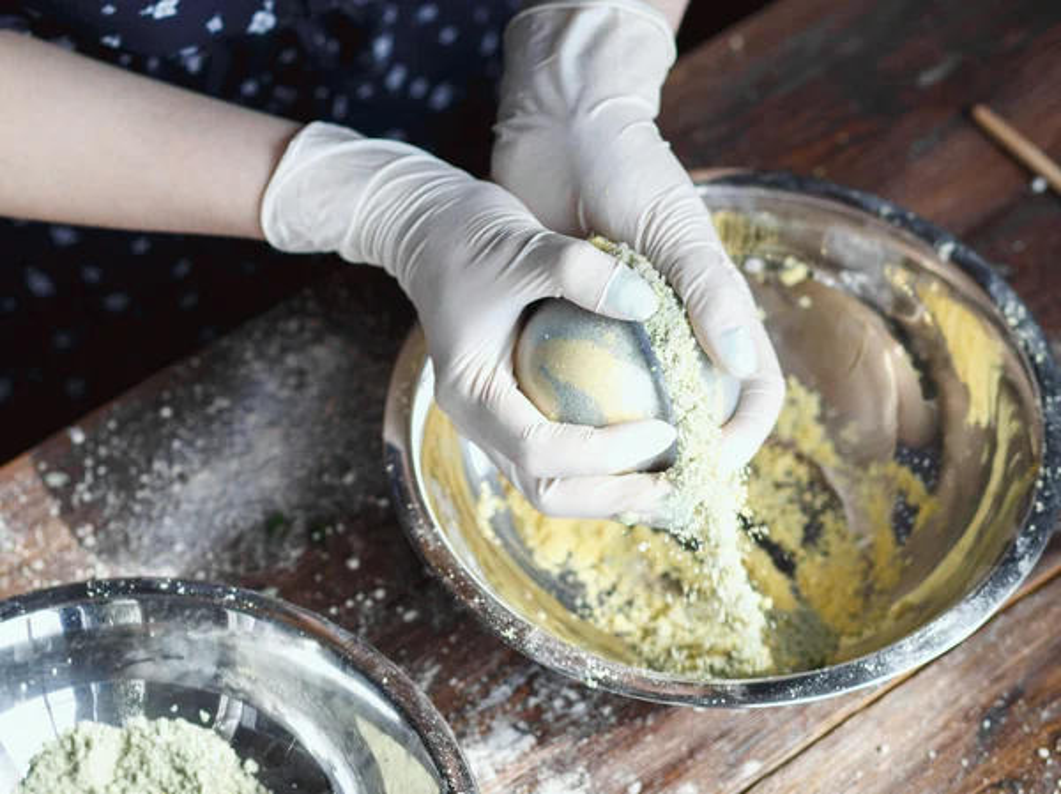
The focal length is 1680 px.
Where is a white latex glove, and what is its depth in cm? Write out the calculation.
Position in the image: (471, 301)
Opposite edges: (312, 124), (658, 506)
Apparent span = √((658 - 312)² + (506 - 124)²) = 515 px
Actual span ≈ 18.0 cm
Distance = focal length × actual span / apparent span = 1680 × 18.0 / 515 = 58.7 cm
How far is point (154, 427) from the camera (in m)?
0.66
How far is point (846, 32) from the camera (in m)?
0.77
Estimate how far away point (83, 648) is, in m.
0.57
